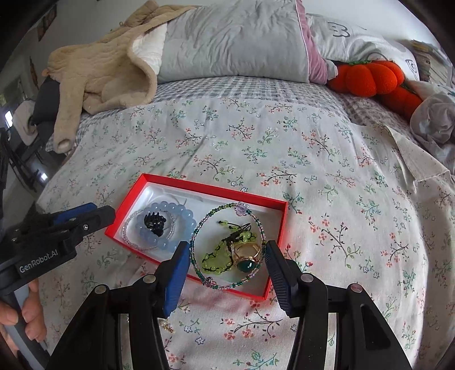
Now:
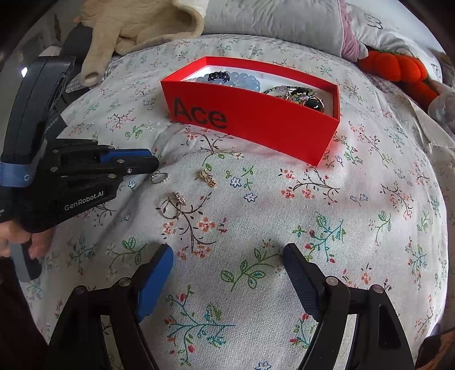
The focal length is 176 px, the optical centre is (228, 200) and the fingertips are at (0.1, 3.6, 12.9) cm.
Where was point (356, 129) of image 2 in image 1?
[317, 225]
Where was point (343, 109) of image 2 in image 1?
[305, 197]
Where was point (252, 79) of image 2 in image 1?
[189, 214]
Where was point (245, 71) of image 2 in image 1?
[184, 196]
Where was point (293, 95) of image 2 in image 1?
[228, 247]
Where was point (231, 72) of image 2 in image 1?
[169, 203]
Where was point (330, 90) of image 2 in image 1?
[277, 208]
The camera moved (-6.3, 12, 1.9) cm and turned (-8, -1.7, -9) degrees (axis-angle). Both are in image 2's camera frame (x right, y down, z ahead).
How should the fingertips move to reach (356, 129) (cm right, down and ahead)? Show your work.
Same point in image 1: (317, 225)
Lens distortion: too large to triangulate
Estimated depth ≈ 17.9 cm
Right of the camera ≈ 17.5 cm
Down from the camera ≈ -9.8 cm
From the fingertips = (right, down, depth) - fingertips = (17.5, -9.8, 17.9) - (0.1, 3.6, 12.9) = (17.4, -13.4, 5.0) cm
Is that point where the fingertips would close? no
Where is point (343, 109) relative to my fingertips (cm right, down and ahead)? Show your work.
Same point in image 1: (305, 197)
Lens distortion: too large to triangulate
Estimated depth ≈ 19.6 cm
Right of the camera ≈ 17.4 cm
Down from the camera ≈ -13.7 cm
From the fingertips = (right, down, depth) - fingertips = (17.4, -13.7, 19.6) - (0.1, 3.6, 12.9) = (17.3, -17.3, 6.7) cm
Is that point where the fingertips would close? no
